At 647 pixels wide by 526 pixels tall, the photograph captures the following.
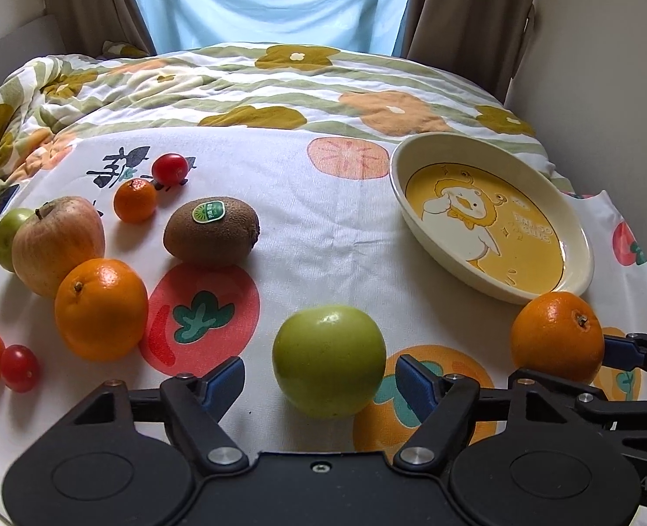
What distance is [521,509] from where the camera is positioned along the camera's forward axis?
0.037 meters

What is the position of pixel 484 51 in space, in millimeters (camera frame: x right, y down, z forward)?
(696, -939, 1071)

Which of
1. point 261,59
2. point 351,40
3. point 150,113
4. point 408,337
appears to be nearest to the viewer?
point 408,337

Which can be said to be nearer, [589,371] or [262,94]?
[589,371]

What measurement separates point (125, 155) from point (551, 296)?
38.2 centimetres

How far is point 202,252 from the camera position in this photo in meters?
0.188

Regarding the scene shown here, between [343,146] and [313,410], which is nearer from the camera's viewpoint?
[313,410]

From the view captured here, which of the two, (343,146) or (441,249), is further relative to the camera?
(343,146)

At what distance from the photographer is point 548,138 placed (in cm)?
90.9

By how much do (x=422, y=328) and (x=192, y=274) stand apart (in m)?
0.152

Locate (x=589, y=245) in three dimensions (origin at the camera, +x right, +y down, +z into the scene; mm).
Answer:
(236, -21, 217)

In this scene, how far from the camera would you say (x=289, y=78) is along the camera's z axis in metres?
0.843

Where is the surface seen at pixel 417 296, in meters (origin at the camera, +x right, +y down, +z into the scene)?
(0.062, 0.021, 0.209)

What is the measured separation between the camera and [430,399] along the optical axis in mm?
99

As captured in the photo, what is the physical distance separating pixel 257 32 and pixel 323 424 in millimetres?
1583

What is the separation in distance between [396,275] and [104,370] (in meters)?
0.199

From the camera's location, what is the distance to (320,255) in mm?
223

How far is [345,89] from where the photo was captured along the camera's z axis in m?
0.815

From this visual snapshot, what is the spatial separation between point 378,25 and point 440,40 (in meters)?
0.299

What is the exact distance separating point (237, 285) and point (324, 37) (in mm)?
1479

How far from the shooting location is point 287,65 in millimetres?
916

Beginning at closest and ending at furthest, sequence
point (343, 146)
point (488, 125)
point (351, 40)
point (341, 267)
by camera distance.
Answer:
point (341, 267)
point (343, 146)
point (488, 125)
point (351, 40)

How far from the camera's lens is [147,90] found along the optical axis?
2.538 ft
